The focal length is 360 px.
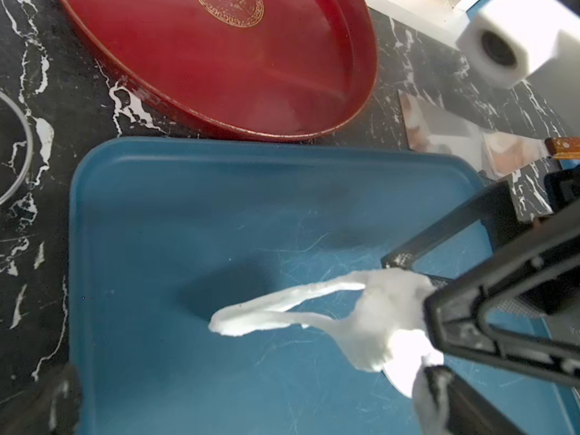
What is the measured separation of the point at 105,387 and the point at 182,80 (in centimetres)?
18.6

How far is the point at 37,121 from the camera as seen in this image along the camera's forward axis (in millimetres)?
192

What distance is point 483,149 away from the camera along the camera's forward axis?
44.7 centimetres

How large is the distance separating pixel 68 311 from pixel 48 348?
1.7cm

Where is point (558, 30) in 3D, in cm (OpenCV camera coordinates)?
(10.2, -6.8, 14.4)

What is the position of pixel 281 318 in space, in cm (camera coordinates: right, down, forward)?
(-0.6, 4.8, 19.5)

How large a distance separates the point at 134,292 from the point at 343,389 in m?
0.139

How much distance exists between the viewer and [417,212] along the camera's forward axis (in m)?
0.336

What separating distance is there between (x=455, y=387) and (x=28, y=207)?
0.656ft

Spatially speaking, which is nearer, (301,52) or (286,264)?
(286,264)

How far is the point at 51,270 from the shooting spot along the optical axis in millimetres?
176

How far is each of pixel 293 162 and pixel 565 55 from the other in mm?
167

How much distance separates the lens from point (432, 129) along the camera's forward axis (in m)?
0.405

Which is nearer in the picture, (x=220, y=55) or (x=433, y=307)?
(x=433, y=307)

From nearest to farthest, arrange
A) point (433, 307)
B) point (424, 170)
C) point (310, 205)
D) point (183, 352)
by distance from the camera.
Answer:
1. point (433, 307)
2. point (183, 352)
3. point (310, 205)
4. point (424, 170)

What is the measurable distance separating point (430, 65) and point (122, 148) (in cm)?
39.7

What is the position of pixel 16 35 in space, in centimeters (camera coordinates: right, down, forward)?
(-17.0, -10.6, 19.9)

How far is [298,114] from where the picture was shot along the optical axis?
298mm

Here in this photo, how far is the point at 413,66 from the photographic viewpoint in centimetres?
43.3

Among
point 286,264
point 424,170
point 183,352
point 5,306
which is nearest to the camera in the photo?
point 5,306

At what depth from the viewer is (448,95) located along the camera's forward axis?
453mm

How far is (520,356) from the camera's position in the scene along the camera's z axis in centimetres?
12.0
